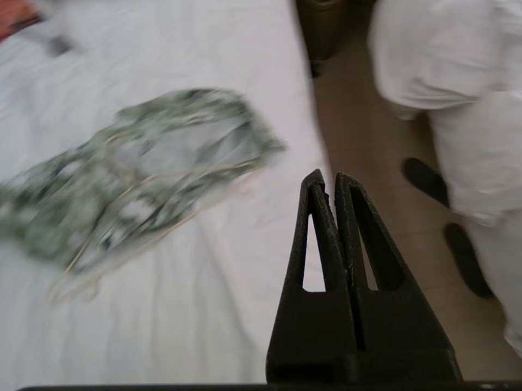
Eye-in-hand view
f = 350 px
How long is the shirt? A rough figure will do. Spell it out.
four hundred sixty-two millimetres
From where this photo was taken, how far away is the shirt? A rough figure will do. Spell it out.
six hundred twenty millimetres
